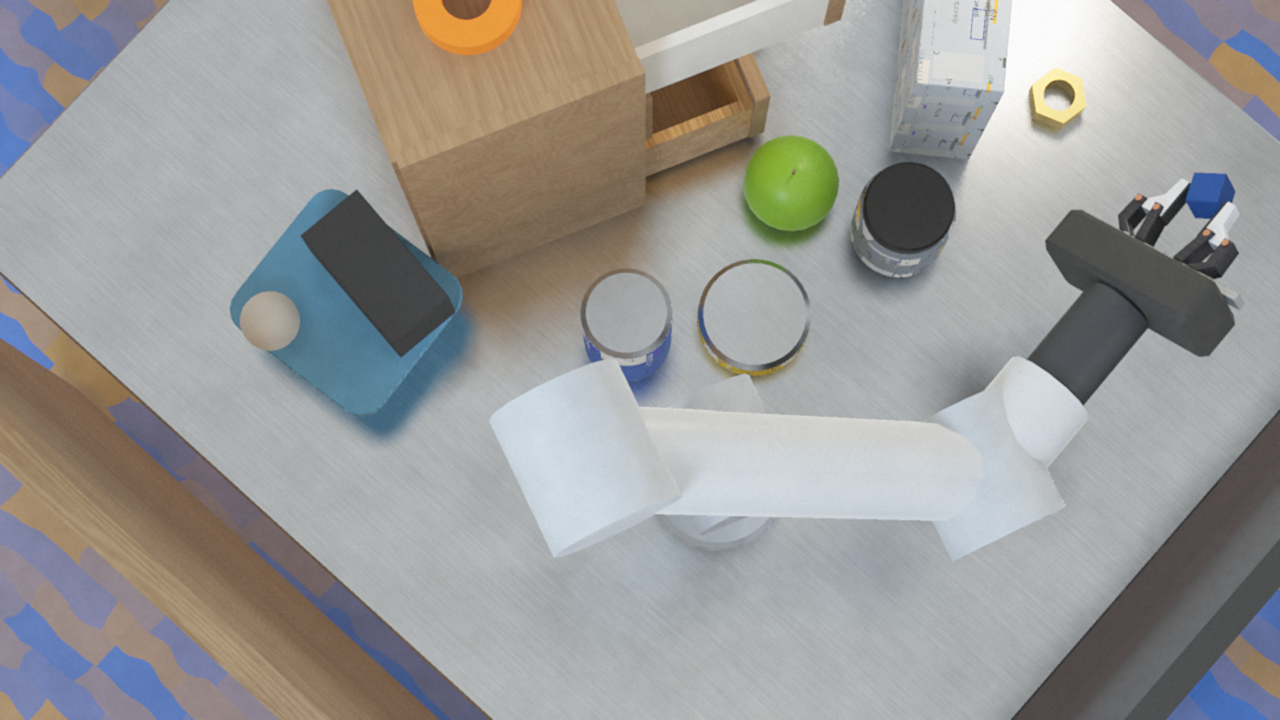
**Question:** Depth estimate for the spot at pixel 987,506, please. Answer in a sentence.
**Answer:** I'd say 1.62 metres.

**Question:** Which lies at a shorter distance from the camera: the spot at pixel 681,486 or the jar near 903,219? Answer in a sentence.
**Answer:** The spot at pixel 681,486 is closer.

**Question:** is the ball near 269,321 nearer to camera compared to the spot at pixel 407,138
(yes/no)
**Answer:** No.

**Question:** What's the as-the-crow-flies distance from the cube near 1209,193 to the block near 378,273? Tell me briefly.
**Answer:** Close to 0.59 metres.

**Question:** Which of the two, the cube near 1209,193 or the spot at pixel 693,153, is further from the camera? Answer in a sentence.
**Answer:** It's the spot at pixel 693,153.

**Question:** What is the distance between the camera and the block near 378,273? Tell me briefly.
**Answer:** 1.90 metres or so.

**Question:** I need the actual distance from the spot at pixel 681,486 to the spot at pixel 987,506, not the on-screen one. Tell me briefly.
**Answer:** About 0.23 metres.

